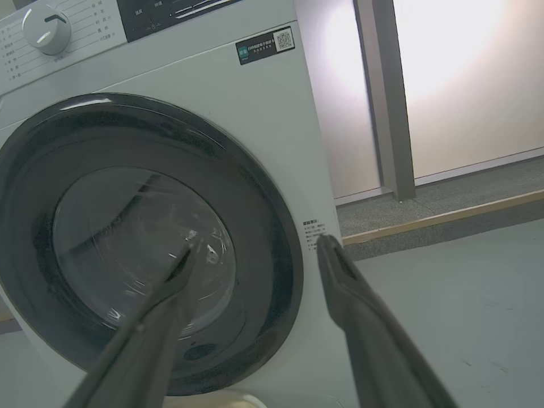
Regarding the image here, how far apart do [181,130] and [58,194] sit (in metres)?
0.228

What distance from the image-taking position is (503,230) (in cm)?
103.3

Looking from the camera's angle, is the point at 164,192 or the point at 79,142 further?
the point at 164,192

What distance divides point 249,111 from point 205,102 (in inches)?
2.20

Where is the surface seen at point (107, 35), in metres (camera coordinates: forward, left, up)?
(0.337, 0.208, 0.214)

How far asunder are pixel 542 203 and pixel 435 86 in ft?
1.979

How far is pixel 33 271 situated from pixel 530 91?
1.779 meters

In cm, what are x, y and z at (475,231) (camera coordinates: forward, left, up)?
(105.5, -75.9, -10.3)

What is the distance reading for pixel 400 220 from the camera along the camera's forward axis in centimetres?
107.3

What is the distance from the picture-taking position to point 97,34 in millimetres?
338

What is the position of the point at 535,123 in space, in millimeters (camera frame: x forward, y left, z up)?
(1231, -1166, 356)

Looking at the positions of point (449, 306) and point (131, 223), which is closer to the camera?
point (131, 223)

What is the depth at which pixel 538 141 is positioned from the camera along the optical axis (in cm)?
125.5

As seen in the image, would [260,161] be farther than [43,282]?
No

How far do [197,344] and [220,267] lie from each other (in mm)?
133

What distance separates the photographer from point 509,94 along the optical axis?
119.6 cm

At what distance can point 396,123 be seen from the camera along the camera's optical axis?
115.1cm

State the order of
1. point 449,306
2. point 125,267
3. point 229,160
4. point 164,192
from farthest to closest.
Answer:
point 449,306 > point 125,267 > point 164,192 > point 229,160

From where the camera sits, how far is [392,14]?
104.0 centimetres

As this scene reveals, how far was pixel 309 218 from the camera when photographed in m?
0.384

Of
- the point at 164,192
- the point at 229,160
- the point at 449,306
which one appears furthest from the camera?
the point at 449,306

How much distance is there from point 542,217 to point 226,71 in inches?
50.67

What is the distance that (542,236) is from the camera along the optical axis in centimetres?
94.7
